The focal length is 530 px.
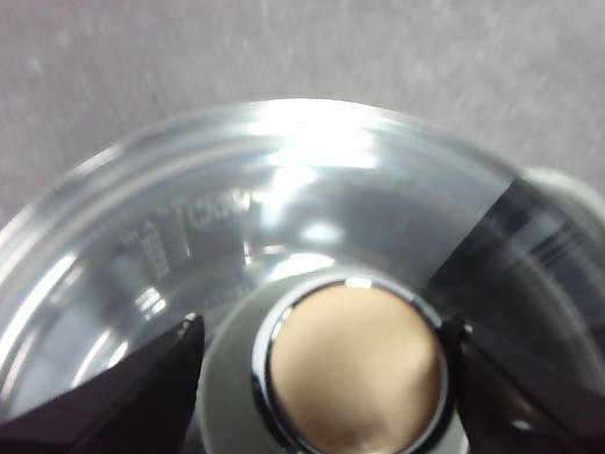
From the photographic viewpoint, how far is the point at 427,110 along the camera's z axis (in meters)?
0.41

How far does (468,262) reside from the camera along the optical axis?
22.8 centimetres

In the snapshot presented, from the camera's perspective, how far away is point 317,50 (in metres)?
0.43

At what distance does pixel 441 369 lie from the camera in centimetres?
11.8

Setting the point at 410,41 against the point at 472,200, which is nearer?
the point at 472,200

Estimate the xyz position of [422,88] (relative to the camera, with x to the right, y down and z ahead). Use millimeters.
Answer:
(97, -112, 424)

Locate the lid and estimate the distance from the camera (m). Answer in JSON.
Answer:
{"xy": [234, 223], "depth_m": 0.227}

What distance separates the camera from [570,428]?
7.8cm

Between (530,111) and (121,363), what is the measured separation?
40.4 cm

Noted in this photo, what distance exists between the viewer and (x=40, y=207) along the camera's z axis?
191 mm

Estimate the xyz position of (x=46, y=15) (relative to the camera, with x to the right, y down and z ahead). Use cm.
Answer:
(-20.0, -16.5, 42.4)

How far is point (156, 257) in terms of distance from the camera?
21.7 cm

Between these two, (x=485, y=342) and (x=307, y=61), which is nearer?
(x=485, y=342)

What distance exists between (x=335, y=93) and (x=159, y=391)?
1.119ft

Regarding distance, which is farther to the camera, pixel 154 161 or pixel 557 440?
pixel 154 161

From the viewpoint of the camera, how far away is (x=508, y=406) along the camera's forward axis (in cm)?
9.6

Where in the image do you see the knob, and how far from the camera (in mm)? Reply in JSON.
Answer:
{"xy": [353, 392], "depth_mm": 115}

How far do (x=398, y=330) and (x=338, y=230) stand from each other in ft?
0.39

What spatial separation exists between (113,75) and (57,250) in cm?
25.0
